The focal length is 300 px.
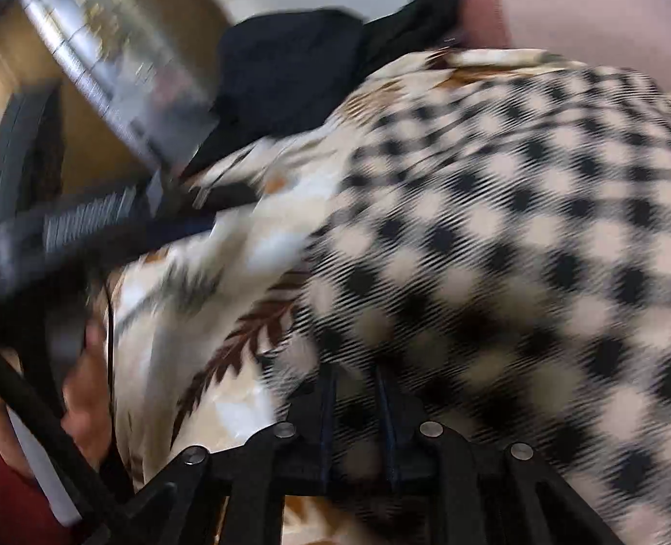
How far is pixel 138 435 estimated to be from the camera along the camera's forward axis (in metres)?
0.197

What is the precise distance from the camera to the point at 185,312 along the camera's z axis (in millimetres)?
265

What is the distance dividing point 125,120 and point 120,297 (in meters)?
0.731

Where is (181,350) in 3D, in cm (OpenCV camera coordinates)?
(-13.7, 6.7, 23.1)

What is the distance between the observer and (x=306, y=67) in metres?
0.381

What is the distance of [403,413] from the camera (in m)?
0.081

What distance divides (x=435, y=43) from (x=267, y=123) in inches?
13.22

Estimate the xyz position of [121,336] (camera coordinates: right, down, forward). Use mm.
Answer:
(-287, 79, 315)

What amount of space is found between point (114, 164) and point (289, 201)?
34.39 inches

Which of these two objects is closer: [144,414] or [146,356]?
[144,414]

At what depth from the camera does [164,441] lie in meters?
0.177

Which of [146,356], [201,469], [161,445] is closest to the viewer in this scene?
[201,469]

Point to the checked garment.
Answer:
(524, 252)

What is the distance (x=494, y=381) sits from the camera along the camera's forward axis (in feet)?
0.294

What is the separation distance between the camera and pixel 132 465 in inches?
7.06

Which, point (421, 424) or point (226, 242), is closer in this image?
point (421, 424)

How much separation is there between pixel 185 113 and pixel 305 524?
115.4cm

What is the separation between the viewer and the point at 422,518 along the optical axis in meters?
0.079
